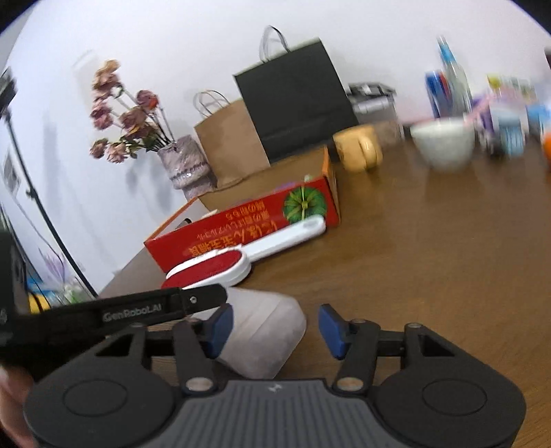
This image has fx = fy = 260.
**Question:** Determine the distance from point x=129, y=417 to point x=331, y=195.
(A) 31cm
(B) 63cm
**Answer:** (A) 31cm

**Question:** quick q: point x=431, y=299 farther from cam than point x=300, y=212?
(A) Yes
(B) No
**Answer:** (B) No

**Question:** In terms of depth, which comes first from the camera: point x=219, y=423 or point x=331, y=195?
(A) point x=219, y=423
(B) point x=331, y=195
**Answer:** (A) point x=219, y=423

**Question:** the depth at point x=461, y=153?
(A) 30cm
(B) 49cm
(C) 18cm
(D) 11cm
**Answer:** (A) 30cm

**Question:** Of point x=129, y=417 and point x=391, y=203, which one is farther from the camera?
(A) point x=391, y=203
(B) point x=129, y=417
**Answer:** (A) point x=391, y=203

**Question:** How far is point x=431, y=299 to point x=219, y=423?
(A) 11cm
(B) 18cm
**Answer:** (B) 18cm

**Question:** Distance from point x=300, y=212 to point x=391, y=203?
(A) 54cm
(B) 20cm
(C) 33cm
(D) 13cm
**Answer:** (D) 13cm

